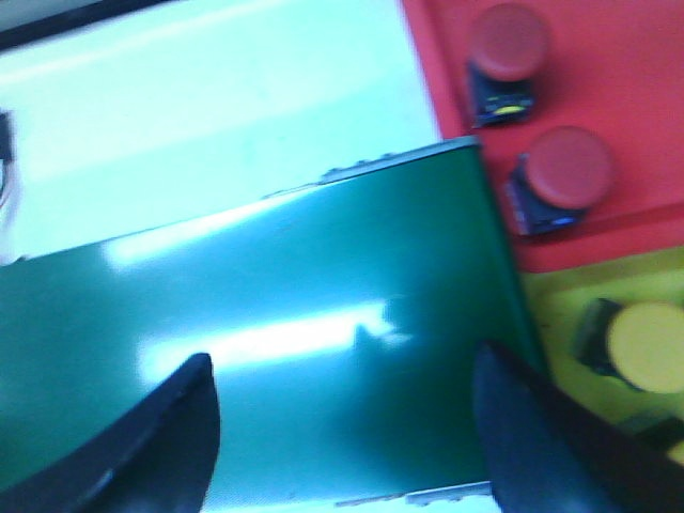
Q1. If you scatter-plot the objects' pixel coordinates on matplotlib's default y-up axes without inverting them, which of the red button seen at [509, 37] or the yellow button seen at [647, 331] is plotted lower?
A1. the red button

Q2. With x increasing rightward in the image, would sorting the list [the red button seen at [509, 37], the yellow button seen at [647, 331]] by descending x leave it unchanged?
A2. no

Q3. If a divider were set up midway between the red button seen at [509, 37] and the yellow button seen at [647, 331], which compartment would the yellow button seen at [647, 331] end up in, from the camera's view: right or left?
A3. right

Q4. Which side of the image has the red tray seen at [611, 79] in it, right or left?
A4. right

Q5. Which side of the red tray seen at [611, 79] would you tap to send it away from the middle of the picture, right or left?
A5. left

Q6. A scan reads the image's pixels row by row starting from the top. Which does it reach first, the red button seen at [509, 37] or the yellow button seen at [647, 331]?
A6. the red button

